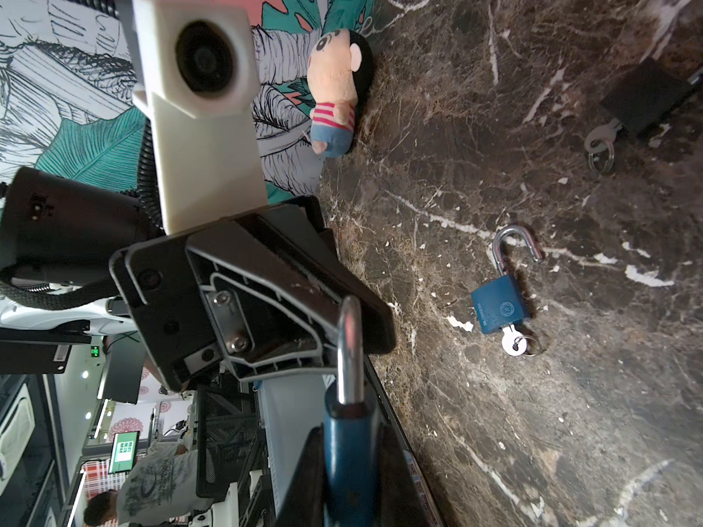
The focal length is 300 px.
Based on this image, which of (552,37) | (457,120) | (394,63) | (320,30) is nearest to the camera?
(552,37)

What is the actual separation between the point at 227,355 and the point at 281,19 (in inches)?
23.93

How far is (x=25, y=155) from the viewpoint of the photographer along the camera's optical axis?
1.672ft

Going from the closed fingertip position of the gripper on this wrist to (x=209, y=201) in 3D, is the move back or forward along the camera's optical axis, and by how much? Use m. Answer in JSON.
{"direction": "forward", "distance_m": 0.038}

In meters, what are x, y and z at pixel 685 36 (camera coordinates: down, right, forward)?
(-0.119, 0.186, 0.172)

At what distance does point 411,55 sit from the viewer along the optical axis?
403 millimetres

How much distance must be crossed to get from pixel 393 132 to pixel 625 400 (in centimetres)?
36.2

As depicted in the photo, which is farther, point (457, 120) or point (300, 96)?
point (300, 96)

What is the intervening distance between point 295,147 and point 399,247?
405 millimetres

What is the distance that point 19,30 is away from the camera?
1.431 ft

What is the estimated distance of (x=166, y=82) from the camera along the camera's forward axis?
0.326 feet

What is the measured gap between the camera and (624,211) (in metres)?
0.184

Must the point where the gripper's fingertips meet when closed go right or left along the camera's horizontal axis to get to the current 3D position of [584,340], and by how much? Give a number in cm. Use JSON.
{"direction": "right", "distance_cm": 15.3}

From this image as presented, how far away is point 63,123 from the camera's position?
1.660 ft

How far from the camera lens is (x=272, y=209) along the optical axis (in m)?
0.131

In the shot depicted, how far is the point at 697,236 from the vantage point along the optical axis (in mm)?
156

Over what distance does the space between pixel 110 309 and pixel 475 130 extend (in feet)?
1.211

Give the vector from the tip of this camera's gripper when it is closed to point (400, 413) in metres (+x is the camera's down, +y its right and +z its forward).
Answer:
(0.107, 0.059, 0.241)

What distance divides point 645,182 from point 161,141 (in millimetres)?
254

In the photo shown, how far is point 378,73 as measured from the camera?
476mm

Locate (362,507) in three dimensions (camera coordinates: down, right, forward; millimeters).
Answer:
(47, 2, 60)

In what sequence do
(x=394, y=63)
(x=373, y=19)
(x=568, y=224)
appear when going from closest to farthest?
(x=568, y=224) < (x=394, y=63) < (x=373, y=19)

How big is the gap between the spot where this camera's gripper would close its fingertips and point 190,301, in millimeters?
83

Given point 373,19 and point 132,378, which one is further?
point 132,378

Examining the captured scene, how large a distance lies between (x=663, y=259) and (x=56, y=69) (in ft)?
2.500

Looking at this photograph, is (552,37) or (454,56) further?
(454,56)

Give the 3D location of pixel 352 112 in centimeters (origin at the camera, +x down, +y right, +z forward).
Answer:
(-23.4, 0.1, 49.9)
